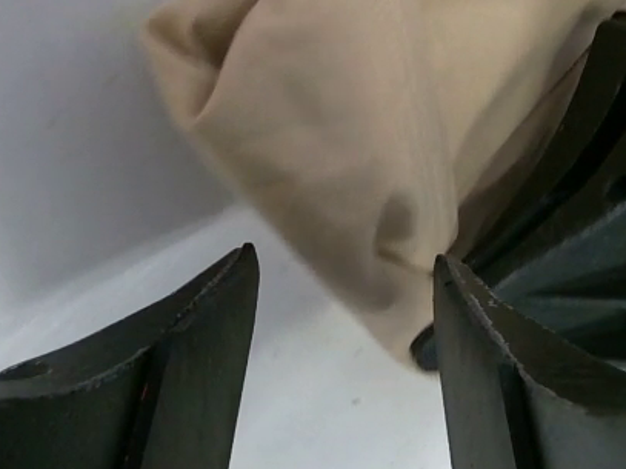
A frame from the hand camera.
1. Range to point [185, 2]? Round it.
14 cm
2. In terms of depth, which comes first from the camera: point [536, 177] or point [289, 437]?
Point [536, 177]
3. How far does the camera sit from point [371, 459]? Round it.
27 cm
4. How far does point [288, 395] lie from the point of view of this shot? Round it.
22 cm
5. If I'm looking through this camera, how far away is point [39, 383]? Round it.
7 cm
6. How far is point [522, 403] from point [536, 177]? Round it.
14 cm
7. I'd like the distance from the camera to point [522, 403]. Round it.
7 cm
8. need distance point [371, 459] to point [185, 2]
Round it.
20 cm
